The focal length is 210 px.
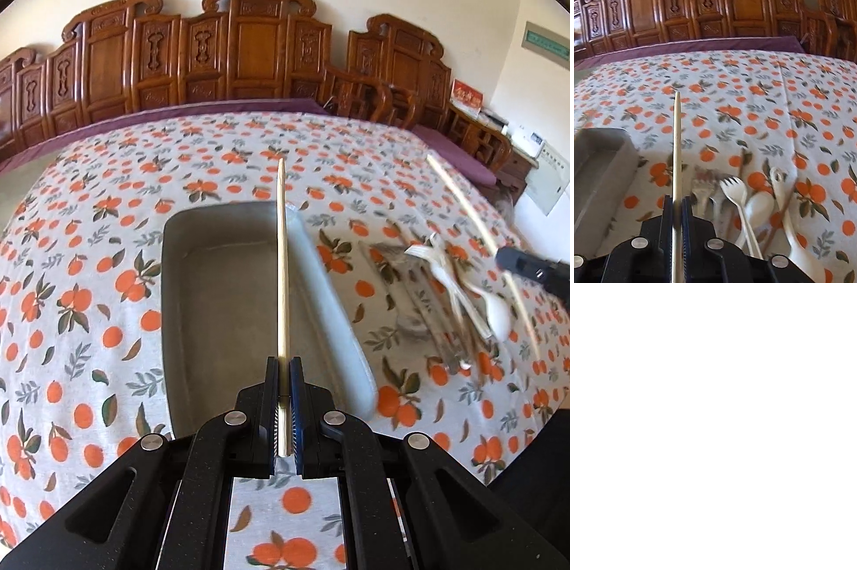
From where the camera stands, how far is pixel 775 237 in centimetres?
20.7

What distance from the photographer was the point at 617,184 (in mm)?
243

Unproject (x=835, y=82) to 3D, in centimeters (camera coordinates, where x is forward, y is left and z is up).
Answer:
(45.5, -31.7, 15.2)

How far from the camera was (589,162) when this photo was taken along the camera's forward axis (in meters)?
0.308

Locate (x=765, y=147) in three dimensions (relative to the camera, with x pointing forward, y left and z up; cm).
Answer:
(30.9, -7.6, -0.9)

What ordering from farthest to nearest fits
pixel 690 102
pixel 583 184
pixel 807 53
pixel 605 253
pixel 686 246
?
pixel 807 53
pixel 690 102
pixel 583 184
pixel 605 253
pixel 686 246

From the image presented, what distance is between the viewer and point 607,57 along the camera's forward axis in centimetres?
124.2

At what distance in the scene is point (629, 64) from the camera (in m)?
0.675

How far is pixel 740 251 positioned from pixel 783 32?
1.301 m

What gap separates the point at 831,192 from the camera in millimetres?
239

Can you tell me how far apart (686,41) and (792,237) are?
127.3 cm

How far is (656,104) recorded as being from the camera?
1.410 ft

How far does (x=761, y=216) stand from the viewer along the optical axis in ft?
0.696

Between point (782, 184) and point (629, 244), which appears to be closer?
point (629, 244)

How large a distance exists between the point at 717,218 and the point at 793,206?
9.4 cm

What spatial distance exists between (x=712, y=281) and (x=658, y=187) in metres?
0.217

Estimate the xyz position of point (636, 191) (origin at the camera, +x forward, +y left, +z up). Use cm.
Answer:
(26.5, 10.8, -6.9)

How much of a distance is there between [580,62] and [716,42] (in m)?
1.117

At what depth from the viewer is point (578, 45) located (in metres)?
1.386

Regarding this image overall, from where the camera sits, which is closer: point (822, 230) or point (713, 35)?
point (822, 230)

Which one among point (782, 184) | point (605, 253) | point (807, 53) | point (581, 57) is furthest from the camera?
point (581, 57)

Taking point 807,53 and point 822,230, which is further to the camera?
point 807,53

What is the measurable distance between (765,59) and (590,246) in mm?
608
